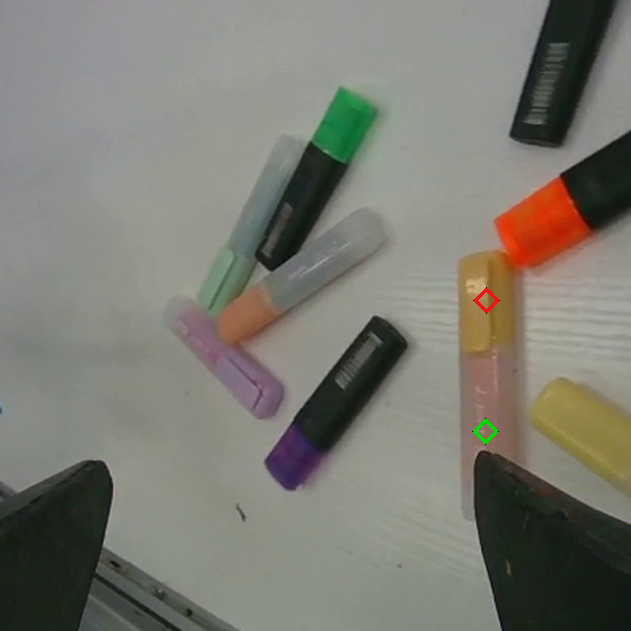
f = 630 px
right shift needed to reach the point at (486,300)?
yes
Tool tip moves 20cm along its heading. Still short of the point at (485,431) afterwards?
no
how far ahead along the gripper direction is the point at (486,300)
It's 11.9cm.
